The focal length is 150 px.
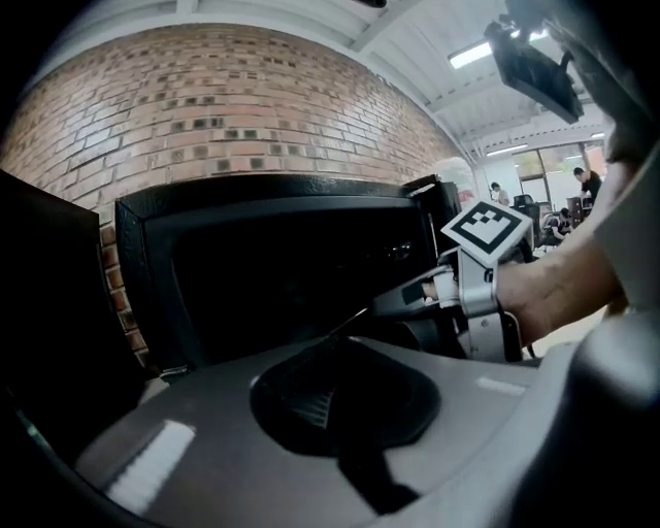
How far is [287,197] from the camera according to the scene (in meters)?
0.10

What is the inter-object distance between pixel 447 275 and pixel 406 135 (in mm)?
1394

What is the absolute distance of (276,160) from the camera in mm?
453

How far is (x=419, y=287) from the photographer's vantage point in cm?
14.7

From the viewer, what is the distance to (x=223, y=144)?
35.4cm

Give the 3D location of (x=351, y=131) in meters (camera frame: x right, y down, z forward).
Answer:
(0.095, -0.654, 0.635)

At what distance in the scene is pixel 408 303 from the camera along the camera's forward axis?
15.0 centimetres

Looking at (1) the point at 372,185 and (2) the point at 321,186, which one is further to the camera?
(1) the point at 372,185

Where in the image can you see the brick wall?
(238, 104)

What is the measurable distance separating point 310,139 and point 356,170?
0.792 feet

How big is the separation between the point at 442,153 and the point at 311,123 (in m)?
1.92

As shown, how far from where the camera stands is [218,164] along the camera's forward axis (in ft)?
1.16

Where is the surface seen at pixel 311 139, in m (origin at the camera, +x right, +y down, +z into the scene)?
(-0.079, -0.491, 0.523)

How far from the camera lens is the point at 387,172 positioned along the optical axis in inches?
30.40

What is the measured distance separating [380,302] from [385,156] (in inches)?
36.44

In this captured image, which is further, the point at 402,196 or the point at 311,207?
the point at 402,196

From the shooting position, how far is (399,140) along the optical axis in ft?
2.89

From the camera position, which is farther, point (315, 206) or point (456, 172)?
point (456, 172)
